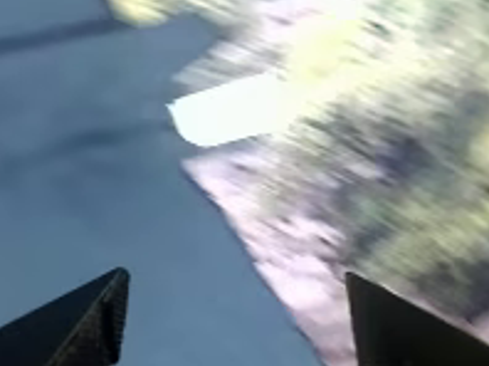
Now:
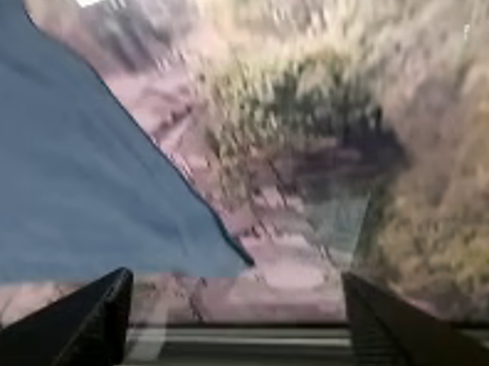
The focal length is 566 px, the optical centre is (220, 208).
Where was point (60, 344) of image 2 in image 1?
on the gripper
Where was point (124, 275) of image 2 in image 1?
on the gripper
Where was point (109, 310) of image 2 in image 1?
on the gripper
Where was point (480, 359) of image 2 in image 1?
on the gripper
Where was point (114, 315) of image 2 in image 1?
on the gripper
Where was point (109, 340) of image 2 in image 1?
on the gripper
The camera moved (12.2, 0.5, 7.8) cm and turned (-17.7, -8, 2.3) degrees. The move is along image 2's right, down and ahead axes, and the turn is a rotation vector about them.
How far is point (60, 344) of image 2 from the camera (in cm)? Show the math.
Same point in image 1: it moves with the camera, so can't triangulate
Depth by eye ≈ 11.7 cm
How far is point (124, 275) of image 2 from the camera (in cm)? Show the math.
Same point in image 1: it moves with the camera, so can't triangulate
Depth by eye ≈ 15.9 cm
